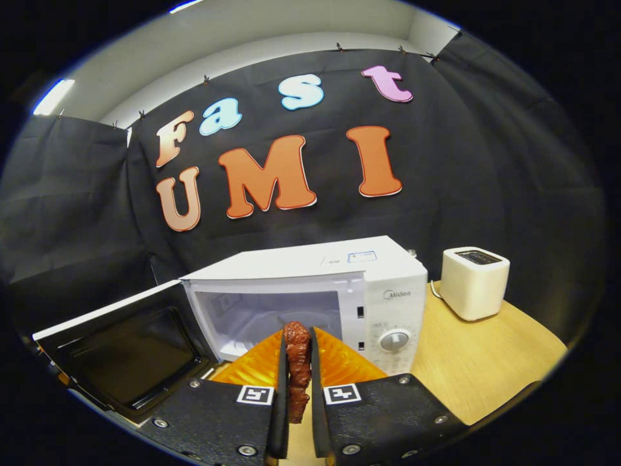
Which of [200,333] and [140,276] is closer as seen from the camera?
[200,333]

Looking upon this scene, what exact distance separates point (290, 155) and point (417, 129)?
51.2 centimetres

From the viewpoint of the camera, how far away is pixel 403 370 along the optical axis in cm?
23.7

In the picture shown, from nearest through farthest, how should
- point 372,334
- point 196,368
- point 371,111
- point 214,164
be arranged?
point 372,334 → point 196,368 → point 371,111 → point 214,164

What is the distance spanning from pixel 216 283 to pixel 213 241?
0.54 metres

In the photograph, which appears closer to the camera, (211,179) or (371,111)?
(371,111)

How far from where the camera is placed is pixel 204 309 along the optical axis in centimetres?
34.1

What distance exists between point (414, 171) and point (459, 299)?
0.50 metres

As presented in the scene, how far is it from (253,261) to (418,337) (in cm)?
37.1

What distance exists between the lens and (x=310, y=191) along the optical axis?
70.6 cm

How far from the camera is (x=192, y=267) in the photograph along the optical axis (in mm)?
818

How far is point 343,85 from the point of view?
2.064ft

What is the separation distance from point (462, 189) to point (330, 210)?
0.54m

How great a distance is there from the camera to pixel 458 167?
1.979 feet

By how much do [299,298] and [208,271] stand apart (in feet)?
0.93

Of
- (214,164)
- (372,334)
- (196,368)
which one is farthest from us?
(214,164)

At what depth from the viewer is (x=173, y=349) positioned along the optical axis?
0.25m

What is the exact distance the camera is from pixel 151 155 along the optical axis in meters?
0.78

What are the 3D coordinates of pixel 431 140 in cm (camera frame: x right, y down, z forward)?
(47.0, -40.0, 61.2)

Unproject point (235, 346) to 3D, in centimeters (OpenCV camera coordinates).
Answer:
(-16.2, 28.9, 37.2)

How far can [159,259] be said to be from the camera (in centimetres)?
79.4

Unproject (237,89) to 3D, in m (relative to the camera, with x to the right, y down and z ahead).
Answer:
(-0.320, -0.763, 0.683)
